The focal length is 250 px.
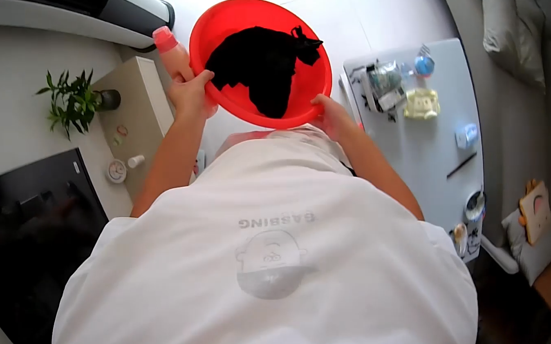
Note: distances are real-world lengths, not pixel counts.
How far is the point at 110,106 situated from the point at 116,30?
0.42m

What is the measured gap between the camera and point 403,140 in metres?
1.05

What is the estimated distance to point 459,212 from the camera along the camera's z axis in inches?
42.26

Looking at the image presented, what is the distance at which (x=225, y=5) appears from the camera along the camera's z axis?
1.673 feet

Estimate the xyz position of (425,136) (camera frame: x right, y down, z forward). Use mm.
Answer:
(710, -169, 1030)

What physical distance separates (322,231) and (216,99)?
0.36 metres

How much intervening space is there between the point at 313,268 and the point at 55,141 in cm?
108.6

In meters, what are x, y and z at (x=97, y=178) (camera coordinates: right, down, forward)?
(-0.813, 0.022, 0.953)

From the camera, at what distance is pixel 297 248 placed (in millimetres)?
226

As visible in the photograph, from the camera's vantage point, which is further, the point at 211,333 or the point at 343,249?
the point at 343,249

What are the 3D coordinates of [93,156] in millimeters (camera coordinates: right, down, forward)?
(-852, -87, 962)

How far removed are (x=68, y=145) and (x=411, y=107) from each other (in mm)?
1474

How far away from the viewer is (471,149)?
957 mm

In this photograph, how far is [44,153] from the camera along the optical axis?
668 millimetres

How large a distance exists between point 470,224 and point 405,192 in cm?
107.9

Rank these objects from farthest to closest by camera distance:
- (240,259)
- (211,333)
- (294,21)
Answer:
(294,21)
(240,259)
(211,333)

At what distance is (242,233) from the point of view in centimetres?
23.7

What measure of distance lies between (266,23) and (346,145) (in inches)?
15.32

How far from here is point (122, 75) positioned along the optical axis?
43.14 inches

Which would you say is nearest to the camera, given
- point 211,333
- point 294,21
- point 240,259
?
point 211,333

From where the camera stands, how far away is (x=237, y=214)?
0.26 metres

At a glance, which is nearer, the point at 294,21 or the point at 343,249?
the point at 343,249
